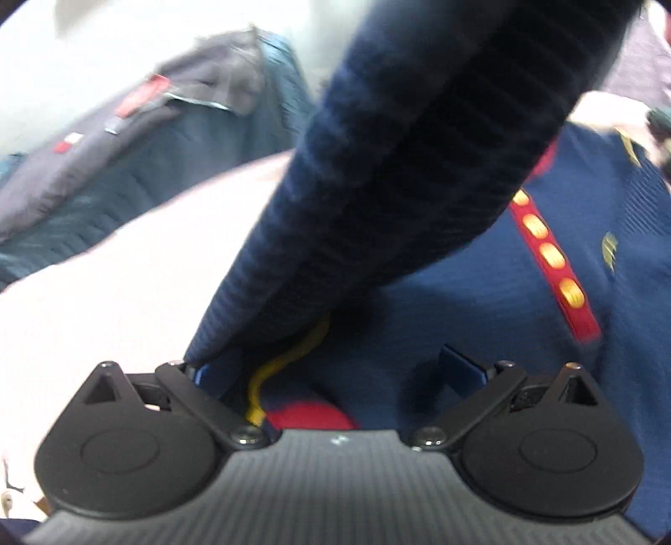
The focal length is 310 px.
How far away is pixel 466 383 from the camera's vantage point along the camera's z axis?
0.349ft

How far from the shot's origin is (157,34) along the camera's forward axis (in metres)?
0.84

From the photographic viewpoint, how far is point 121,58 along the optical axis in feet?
2.85

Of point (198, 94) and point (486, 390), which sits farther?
point (198, 94)

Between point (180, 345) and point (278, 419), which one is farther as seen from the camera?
point (180, 345)

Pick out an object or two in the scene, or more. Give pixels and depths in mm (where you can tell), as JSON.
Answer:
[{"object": "pink bed cover", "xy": [125, 302], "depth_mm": 242}, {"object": "navy shirt", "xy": [482, 302], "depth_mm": 163}, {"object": "navy sleeve", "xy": [419, 146]}]

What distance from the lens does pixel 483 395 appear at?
74 mm

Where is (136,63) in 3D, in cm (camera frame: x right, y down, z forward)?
(-88.2, -89.8, 91.4)

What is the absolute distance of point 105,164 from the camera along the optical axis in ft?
1.88

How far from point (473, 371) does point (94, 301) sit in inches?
13.29

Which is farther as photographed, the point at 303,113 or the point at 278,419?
the point at 303,113

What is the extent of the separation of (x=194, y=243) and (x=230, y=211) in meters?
0.05

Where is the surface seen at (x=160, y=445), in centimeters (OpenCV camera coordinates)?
(-3.7, 3.8, 5.0)

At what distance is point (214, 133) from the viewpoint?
23.93 inches

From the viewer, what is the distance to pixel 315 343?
6.37 inches

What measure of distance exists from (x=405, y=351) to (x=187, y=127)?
2.133 ft

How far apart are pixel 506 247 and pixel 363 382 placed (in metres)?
0.13

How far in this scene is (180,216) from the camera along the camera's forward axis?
0.987 feet
